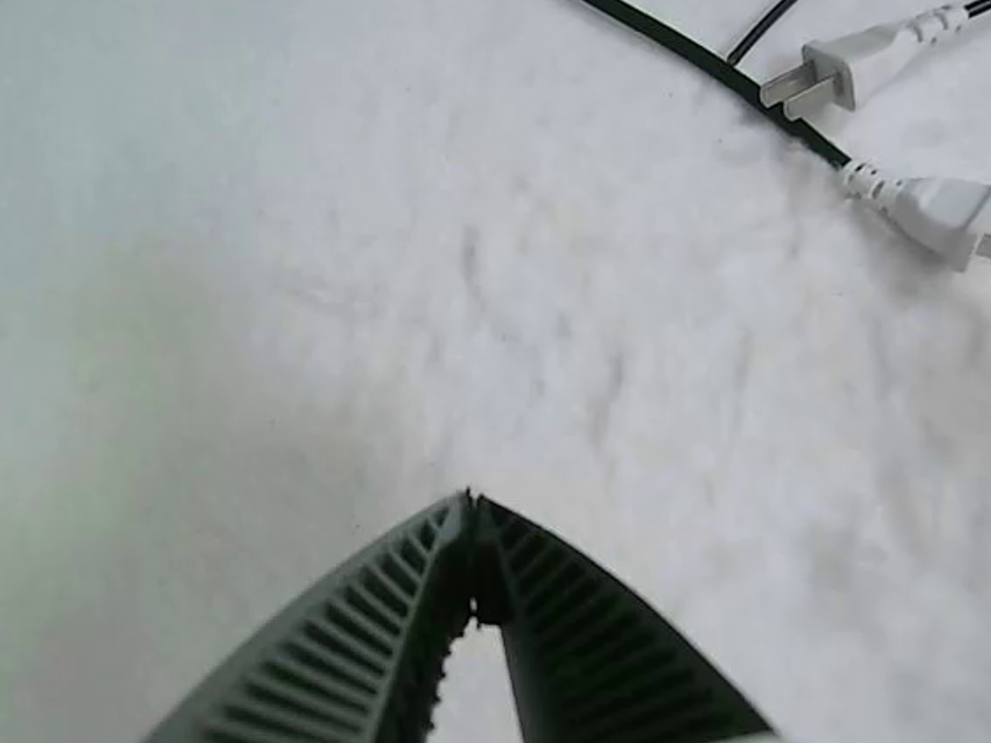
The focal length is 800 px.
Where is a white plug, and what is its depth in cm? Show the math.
Pixel: (951, 215)
Endpoints: (948, 263), (960, 180)
Apparent size = √((960 − 948)² + (263 − 180)²) = 84 px
Physical size ≈ 1.9 cm
Depth = focal length × physical size ÷ apparent size = 800 × 1.9 ÷ 84 = 18.1 cm
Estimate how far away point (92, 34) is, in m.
0.223
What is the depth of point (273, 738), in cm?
7.9
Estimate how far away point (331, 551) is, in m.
0.181
